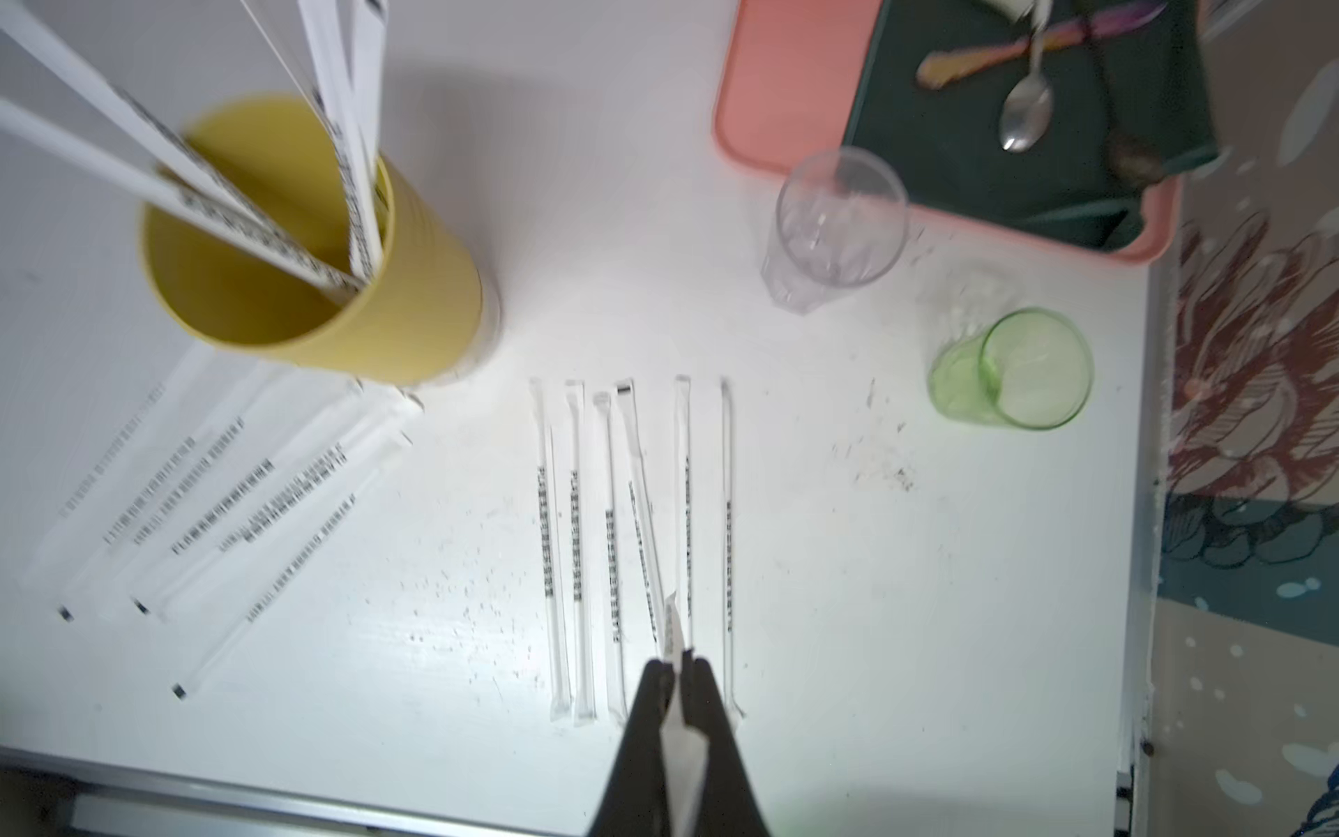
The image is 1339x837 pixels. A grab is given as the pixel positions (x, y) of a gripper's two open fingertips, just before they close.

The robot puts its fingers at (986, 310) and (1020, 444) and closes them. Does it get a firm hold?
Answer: Yes

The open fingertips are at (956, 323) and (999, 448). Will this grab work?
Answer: Yes

